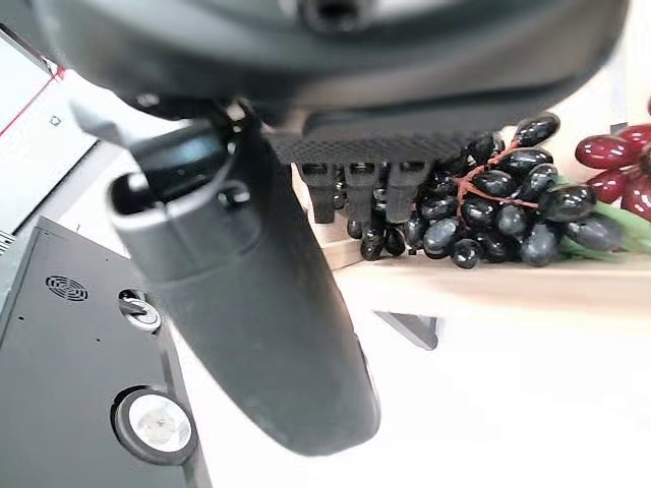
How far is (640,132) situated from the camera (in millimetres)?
161

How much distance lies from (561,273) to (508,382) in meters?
0.381

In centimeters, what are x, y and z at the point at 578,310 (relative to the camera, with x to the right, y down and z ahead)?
(9.4, 2.1, 11.3)

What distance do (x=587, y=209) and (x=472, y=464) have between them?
0.417 m

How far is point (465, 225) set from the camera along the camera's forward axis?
0.205 m

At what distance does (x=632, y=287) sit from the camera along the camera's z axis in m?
0.122

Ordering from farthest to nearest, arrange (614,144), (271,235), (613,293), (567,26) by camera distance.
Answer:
1. (614,144)
2. (613,293)
3. (271,235)
4. (567,26)

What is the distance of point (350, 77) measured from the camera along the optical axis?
44 mm

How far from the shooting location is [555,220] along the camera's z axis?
6.76 inches

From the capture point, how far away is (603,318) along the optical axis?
0.105 metres

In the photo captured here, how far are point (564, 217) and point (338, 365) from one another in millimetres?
163

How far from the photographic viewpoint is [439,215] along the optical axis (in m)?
0.206

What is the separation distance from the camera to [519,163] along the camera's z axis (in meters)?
0.197

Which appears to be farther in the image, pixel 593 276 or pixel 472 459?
pixel 472 459

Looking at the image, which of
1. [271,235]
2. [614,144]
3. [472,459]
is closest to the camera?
[271,235]

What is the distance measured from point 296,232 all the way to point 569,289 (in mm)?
129

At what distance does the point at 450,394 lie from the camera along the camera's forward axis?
481mm

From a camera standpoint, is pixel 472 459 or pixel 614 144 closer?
pixel 614 144

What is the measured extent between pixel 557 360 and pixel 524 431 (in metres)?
0.109

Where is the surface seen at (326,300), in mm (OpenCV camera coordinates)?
(1, 11, 75)

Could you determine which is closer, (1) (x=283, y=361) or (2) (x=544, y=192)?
(1) (x=283, y=361)

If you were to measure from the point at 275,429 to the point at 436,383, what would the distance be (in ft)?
1.623

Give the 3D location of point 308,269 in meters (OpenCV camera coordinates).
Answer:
(-0.003, 0.004, 0.071)
